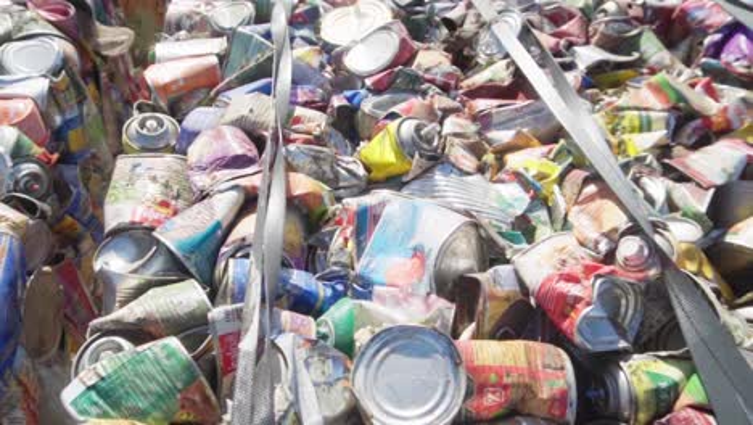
The real width of the crushed aluminum can seen at (420, 248) is roughly 7.1 cm.
The physical width of the flattened can seen at (147, 190) comes out to 8.0 cm.
The silver can lid seen at (372, 53) and the crushed aluminum can seen at (420, 248) are 42.0 cm apart.
